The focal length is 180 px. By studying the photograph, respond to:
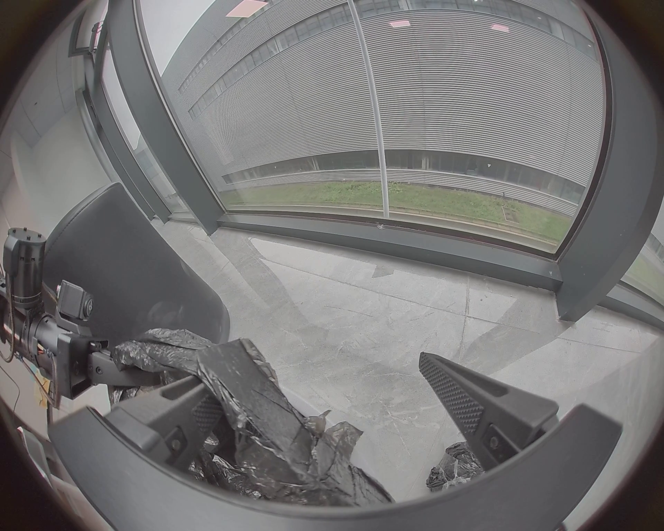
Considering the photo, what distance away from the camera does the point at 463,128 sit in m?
0.239

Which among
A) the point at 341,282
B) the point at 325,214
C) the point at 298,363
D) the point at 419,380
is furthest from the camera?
the point at 325,214

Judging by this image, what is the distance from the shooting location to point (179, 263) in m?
0.337

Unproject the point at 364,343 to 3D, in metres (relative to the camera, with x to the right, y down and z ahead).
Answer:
(0.068, 0.159, 0.349)

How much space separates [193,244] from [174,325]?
0.866 meters

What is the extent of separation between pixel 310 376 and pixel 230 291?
1.307 feet

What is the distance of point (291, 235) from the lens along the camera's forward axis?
653mm

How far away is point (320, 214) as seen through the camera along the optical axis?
617 mm

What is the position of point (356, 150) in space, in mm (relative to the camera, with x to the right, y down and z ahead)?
(61, -279, 389)

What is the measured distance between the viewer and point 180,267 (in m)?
0.335

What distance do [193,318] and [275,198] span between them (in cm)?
51.6

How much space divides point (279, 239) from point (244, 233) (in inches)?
9.35

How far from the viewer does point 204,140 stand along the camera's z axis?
570 millimetres

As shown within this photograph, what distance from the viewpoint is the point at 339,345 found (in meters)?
0.360

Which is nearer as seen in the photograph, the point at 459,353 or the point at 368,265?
the point at 459,353

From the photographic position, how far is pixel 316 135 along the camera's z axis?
400 millimetres

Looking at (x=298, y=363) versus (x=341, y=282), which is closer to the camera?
(x=298, y=363)

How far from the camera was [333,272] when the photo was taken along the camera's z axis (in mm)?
499

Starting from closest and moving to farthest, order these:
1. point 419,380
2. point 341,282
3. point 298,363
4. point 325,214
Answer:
point 419,380, point 298,363, point 341,282, point 325,214

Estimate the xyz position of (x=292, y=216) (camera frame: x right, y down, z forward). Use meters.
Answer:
(-0.150, -0.191, 0.677)

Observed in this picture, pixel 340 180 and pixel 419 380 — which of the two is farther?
pixel 340 180

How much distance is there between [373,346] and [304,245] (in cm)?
39.7

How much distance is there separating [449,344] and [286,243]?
579mm
